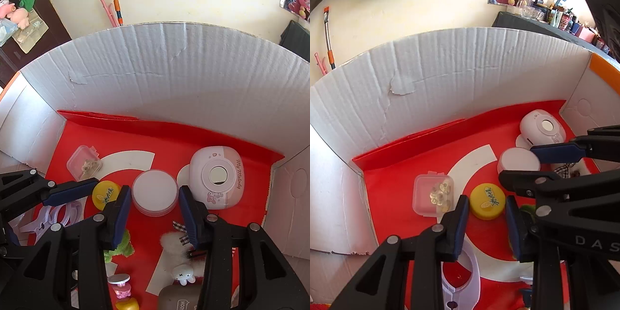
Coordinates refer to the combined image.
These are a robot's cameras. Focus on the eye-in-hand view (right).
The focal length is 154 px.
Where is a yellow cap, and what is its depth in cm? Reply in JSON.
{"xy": [487, 201], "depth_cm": 11.8}
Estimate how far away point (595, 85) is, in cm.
13.2
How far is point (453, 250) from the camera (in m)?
0.066
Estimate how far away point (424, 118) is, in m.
0.115
